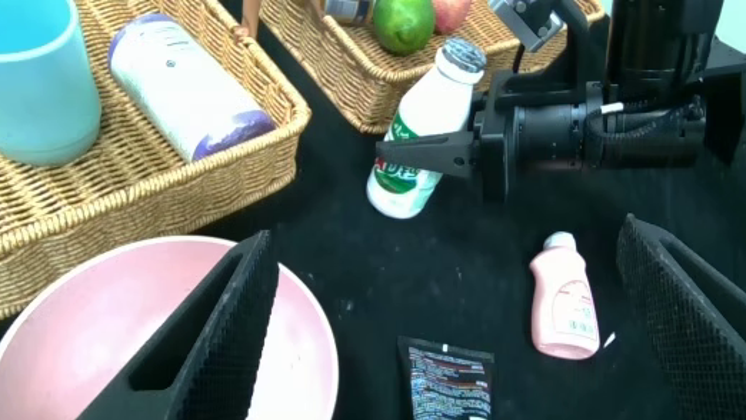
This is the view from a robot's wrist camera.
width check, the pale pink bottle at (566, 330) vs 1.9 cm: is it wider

Yes.

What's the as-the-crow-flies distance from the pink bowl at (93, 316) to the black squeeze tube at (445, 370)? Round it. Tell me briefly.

Somewhere around 21 cm.

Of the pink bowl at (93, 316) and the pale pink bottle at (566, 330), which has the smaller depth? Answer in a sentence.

The closer one is the pink bowl.

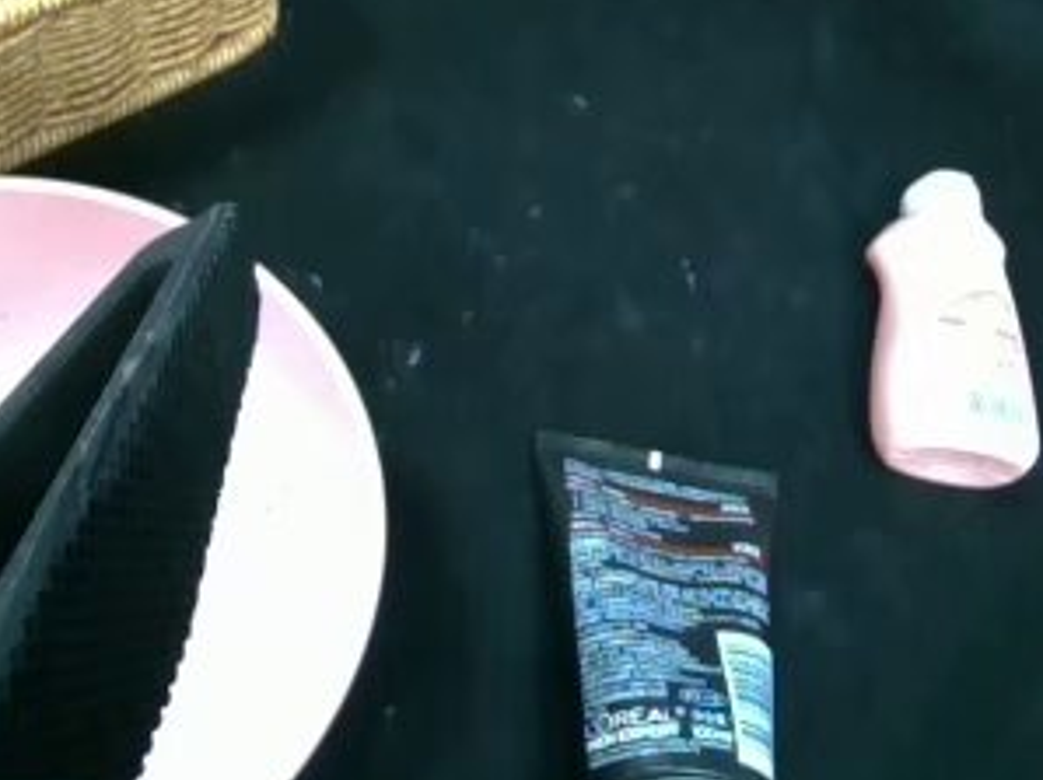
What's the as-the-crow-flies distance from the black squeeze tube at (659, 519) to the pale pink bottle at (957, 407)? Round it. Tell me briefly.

Somewhere around 11 cm.

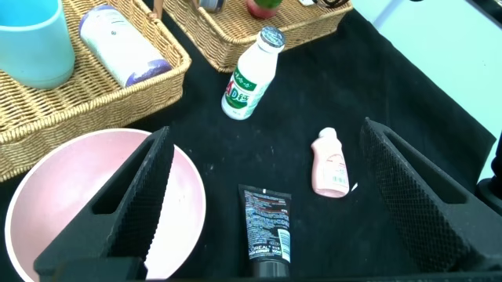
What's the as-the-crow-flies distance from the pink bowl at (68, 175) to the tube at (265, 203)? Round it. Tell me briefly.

Somewhere around 22 cm.

